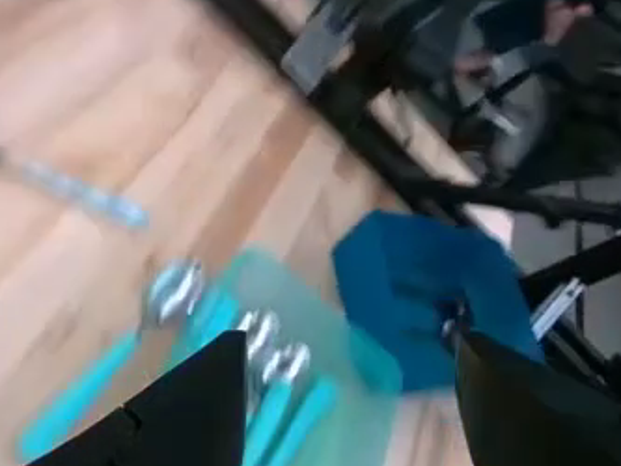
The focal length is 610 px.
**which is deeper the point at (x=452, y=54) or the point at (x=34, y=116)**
The point at (x=452, y=54)

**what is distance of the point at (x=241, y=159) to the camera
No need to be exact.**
609mm

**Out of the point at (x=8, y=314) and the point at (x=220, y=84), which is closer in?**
The point at (x=8, y=314)

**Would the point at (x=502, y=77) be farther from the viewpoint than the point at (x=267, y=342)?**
Yes

